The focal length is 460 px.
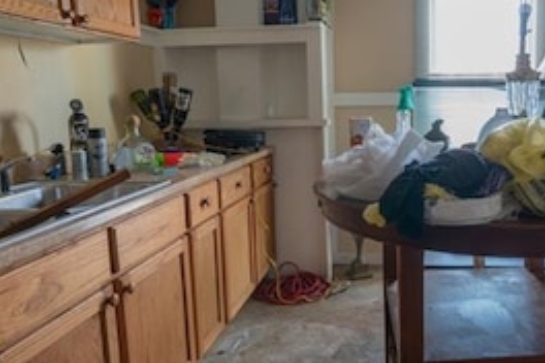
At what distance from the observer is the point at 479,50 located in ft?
9.16

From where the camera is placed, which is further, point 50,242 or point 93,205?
point 93,205

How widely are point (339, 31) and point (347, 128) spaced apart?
0.67 m

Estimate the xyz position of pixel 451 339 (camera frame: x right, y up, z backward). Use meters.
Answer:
(0.59, -0.50, -1.43)

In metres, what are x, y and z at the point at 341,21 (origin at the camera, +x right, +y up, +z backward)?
(0.51, 1.11, -3.05)

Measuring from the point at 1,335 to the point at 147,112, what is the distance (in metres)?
1.77

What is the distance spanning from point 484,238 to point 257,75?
2.27 meters

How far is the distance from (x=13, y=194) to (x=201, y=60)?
163 centimetres

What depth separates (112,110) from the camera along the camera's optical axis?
9.29ft

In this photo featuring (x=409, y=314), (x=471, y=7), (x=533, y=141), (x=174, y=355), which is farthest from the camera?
(x=471, y=7)

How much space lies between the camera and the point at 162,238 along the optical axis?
6.14 feet

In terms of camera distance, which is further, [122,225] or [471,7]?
[471,7]

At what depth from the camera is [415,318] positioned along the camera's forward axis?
1.29 m

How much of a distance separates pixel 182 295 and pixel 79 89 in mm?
1200

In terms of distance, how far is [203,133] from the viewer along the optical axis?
303 cm

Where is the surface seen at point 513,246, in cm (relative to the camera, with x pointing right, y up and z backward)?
(59, -16, -102)

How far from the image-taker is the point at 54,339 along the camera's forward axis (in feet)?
4.63

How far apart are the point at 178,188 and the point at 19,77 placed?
0.85 m

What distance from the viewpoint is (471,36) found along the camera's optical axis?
2.79 meters

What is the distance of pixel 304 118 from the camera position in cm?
299

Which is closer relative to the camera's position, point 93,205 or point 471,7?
point 93,205

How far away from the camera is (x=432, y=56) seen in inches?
114

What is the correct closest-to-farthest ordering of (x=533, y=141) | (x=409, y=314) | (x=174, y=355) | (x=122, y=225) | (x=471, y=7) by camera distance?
1. (x=533, y=141)
2. (x=409, y=314)
3. (x=122, y=225)
4. (x=174, y=355)
5. (x=471, y=7)
